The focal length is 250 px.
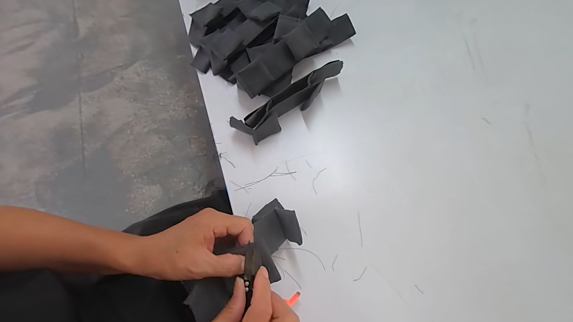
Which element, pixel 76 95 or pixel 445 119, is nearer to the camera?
pixel 445 119

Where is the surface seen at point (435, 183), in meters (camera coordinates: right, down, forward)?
(0.226, 0.034, 0.384)

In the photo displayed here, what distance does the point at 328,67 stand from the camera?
40.8cm

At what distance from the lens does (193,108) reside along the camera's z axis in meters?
1.406

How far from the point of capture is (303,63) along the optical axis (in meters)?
0.465

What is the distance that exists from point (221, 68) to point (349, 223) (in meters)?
0.342

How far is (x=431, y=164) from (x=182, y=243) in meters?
0.367

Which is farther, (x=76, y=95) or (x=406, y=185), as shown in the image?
(x=76, y=95)

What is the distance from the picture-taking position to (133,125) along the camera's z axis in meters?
1.431

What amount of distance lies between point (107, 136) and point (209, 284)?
1535 millimetres

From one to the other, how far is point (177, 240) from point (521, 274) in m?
0.448

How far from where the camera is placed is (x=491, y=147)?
1.306 feet

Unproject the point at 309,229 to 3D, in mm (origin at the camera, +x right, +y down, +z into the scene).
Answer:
(34, 100, 366)

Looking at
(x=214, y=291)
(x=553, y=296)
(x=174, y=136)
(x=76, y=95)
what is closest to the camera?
(x=214, y=291)

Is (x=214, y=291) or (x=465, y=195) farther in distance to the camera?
(x=465, y=195)

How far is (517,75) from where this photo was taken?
0.424 meters

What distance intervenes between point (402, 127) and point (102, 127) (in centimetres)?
163.4

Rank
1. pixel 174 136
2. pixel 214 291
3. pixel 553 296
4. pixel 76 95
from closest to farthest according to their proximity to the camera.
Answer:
pixel 214 291, pixel 553 296, pixel 174 136, pixel 76 95

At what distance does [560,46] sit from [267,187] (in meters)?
0.551

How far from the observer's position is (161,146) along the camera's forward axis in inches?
53.24

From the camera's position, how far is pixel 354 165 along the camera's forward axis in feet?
1.291

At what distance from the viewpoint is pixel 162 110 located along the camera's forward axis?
143.6 cm

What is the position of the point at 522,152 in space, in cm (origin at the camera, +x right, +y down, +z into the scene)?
(36.8, -1.3, 39.3)
